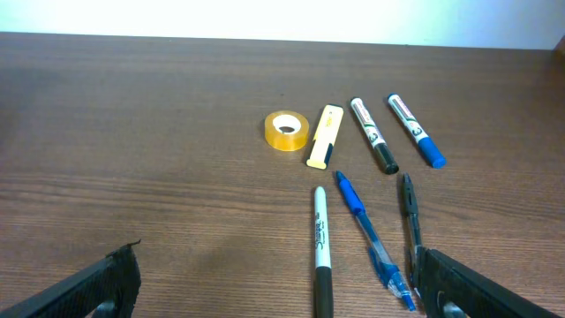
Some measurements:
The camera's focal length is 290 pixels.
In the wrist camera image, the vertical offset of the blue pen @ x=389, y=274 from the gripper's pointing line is 10.7 centimetres down.
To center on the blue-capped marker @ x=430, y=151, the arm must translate right.
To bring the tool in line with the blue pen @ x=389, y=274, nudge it right.
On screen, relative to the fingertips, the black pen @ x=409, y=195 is higher.
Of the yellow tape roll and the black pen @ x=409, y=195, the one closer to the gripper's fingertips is the black pen.
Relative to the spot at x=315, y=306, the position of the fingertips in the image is higher.
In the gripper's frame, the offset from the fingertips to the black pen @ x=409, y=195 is 12.7 centimetres right, 8.1 centimetres down and 17.2 centimetres forward.
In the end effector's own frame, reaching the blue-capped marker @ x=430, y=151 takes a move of 17.1 centimetres right, 5.8 centimetres down and 23.1 centimetres forward.
